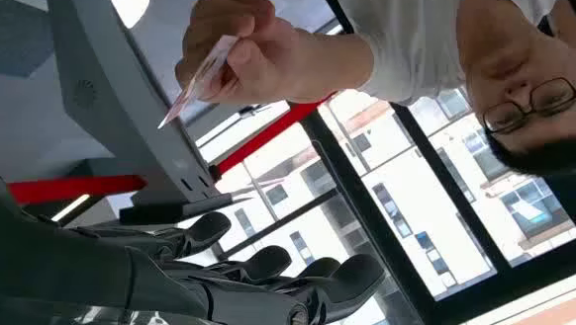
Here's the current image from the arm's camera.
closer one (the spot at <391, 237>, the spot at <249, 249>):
the spot at <391, 237>
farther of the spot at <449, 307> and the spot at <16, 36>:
the spot at <449, 307>
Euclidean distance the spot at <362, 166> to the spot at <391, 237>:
0.59 m
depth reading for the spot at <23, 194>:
1.02 m
